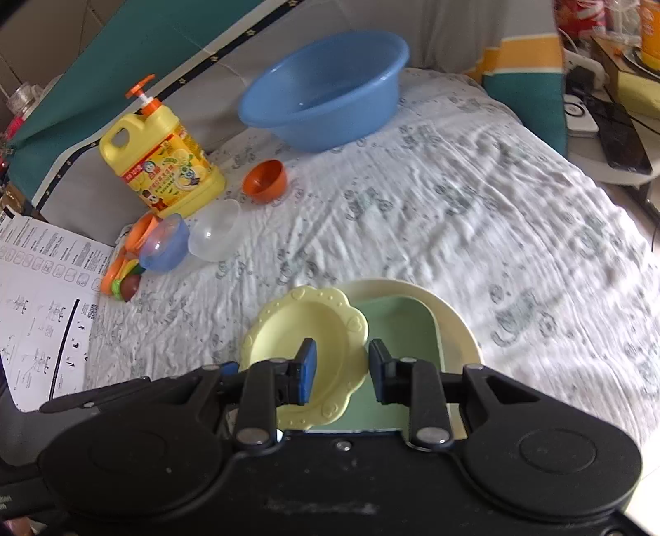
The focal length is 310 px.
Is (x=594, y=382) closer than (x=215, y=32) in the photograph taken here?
Yes

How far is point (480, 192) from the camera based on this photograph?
0.282 metres

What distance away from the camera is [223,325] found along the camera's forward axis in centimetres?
32.8

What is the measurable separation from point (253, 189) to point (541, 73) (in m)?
0.457

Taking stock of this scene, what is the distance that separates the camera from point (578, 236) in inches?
8.38

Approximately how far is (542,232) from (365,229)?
0.177 metres

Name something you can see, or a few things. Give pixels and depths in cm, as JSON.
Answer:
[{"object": "cream round plate", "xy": [450, 317], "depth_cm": 20.8}, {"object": "green square plate", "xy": [402, 329], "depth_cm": 23.0}, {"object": "yellow scalloped plate", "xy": [285, 331], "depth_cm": 18.3}]

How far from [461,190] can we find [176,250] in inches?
15.65

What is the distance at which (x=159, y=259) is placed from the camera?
0.399 metres

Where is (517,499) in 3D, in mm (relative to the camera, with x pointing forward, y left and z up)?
(34, -29, -38)

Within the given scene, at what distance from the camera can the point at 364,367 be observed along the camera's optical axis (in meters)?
0.144

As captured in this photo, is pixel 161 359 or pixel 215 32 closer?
pixel 161 359

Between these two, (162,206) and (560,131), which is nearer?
(560,131)

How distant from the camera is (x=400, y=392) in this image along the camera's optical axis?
0.321 feet

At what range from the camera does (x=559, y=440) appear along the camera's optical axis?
45 mm

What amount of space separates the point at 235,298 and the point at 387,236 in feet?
0.614

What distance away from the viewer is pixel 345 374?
0.476 feet

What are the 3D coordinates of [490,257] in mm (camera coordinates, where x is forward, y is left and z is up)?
(240, -127, 13)
